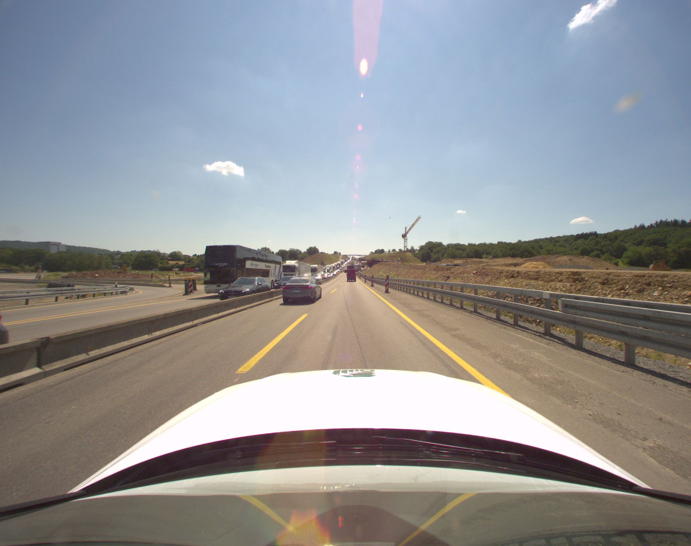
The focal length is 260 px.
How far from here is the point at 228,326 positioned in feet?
25.7

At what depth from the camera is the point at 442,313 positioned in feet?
33.5

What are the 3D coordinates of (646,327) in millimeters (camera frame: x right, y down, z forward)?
(4736, 884, 4129)

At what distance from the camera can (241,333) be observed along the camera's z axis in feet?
22.5

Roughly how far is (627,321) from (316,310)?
9.20 meters

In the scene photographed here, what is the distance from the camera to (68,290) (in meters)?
17.8

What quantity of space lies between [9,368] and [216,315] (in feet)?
18.3

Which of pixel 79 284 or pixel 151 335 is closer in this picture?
pixel 151 335

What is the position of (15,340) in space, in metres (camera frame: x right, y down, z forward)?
(-5.63, 1.14, 4.34)

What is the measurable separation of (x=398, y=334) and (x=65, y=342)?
6.37m

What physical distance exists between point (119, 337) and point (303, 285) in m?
8.10

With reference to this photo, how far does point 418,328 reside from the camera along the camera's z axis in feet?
24.0

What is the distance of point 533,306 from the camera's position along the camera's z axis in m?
7.25

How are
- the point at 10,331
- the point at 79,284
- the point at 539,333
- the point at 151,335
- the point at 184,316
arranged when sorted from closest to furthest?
the point at 10,331
the point at 151,335
the point at 539,333
the point at 184,316
the point at 79,284

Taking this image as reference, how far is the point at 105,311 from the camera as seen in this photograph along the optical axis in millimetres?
12070

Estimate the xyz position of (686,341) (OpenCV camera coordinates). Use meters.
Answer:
(4.71, 0.97, 3.62)

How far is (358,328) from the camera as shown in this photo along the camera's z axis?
728 centimetres

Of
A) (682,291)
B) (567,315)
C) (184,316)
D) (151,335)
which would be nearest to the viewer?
(567,315)

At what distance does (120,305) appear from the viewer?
15.0m

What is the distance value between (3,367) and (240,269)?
1724cm

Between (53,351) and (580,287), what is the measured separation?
62.8 feet

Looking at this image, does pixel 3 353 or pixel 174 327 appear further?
pixel 174 327

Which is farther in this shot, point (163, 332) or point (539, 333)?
point (539, 333)
